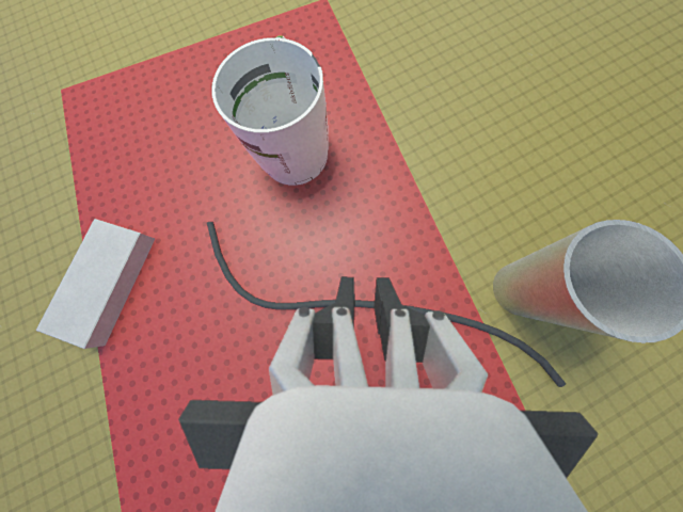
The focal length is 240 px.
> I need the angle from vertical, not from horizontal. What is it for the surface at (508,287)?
approx. 7 degrees
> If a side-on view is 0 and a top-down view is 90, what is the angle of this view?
approx. 78 degrees
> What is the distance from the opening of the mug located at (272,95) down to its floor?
approx. 81 millimeters
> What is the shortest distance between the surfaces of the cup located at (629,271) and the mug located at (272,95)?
approx. 185 millimeters
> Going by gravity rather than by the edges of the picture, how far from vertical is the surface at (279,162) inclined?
approx. 3 degrees
